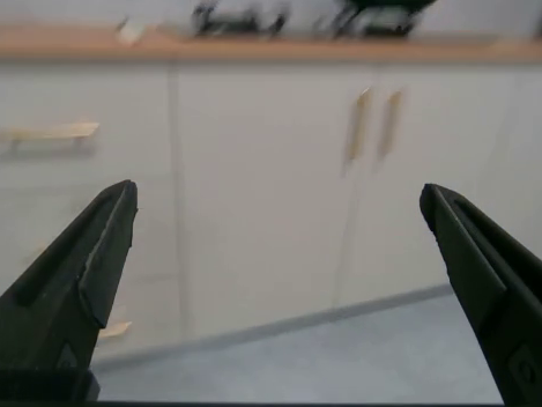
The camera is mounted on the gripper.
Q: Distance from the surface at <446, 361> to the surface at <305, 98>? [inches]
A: 32.8
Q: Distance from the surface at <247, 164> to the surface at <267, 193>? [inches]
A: 3.5
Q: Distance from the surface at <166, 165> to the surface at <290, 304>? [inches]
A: 22.3
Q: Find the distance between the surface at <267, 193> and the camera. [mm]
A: 822
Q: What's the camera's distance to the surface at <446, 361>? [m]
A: 1.058
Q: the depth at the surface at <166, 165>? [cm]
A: 70.4
